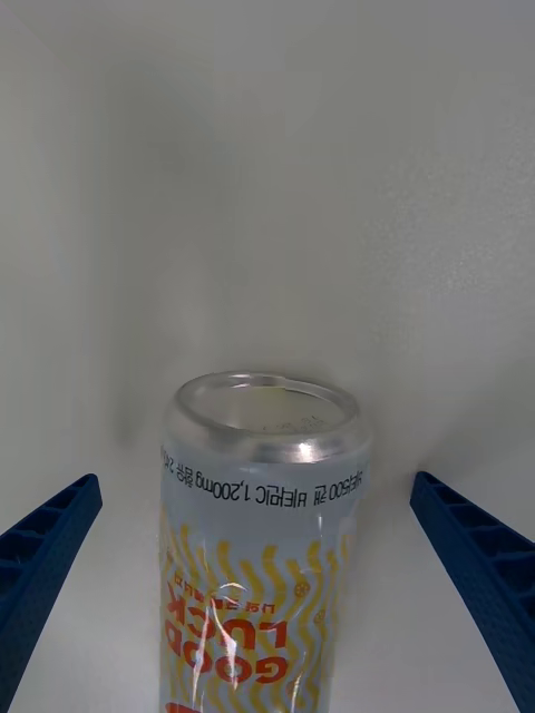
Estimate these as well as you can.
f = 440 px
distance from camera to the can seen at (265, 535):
93 millimetres
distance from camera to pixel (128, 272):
132 millimetres
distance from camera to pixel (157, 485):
147 millimetres
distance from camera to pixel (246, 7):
112 millimetres
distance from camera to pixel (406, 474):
135 millimetres
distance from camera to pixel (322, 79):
113 millimetres
